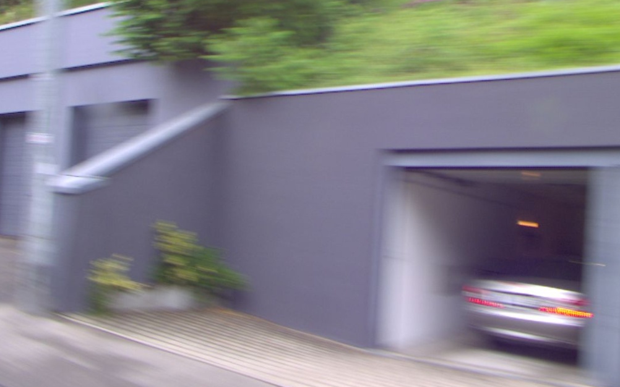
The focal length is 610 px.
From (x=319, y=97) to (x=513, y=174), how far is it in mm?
2784

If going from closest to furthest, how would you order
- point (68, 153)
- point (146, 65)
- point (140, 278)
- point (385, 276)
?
point (385, 276)
point (140, 278)
point (146, 65)
point (68, 153)

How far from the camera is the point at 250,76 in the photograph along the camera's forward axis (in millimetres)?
8872

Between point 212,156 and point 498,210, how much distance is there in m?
5.24

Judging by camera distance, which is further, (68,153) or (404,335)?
(68,153)

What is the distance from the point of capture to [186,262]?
27.9 ft

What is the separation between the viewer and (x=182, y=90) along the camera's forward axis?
10.6 metres

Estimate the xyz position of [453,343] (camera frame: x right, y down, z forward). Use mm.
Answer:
(2026, 2040, 8334)

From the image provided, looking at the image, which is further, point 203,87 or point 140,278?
point 203,87

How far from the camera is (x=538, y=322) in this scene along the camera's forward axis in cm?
692

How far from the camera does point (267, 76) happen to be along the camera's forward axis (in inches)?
359

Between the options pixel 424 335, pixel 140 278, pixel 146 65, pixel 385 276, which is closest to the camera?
pixel 385 276

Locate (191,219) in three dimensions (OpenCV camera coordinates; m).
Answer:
(-1.62, 0.37, 8.84)

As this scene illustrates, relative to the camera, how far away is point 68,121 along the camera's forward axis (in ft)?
41.4

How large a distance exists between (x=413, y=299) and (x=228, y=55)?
4.12m

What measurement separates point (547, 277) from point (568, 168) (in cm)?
174

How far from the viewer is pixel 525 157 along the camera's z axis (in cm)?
660

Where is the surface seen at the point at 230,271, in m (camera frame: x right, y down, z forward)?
(-1.06, 1.04, 8.61)

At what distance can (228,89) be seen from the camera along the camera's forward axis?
981cm

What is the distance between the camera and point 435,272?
29.3ft

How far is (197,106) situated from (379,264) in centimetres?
441

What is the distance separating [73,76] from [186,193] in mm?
5199

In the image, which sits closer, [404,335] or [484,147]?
[484,147]
